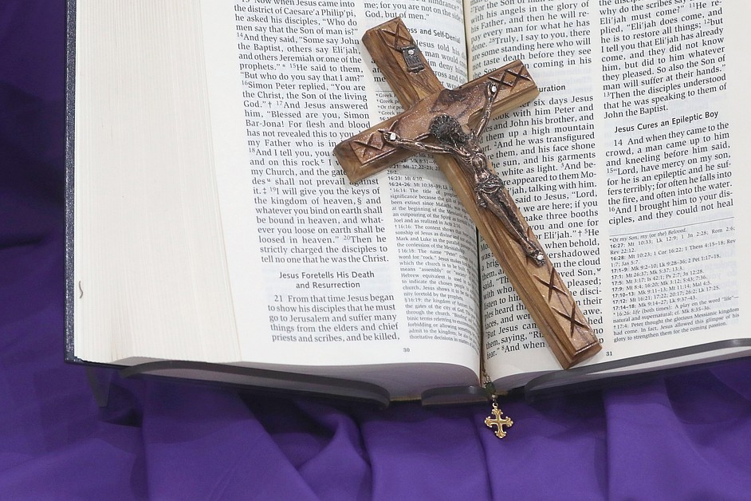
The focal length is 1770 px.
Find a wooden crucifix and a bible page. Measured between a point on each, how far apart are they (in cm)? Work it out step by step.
Wooden crucifix: pixel (469, 171), depth ≈ 77.8 cm
Bible page: pixel (650, 123), depth ≈ 79.7 cm
Gap across the image ≈ 8.5 cm
Depth gap = 79.7 - 77.8 = 1.9 cm
Straight-line distance = √(gap across the image² + depth gap²) = √(8.5² + 1.9²) = 8.7 cm
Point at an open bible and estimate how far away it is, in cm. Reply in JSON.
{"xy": [397, 243], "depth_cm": 76.9}
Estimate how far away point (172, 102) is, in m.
0.76
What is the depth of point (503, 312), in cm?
78.6
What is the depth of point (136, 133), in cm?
75.9
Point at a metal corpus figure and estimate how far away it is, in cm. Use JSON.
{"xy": [475, 169], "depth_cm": 77.6}
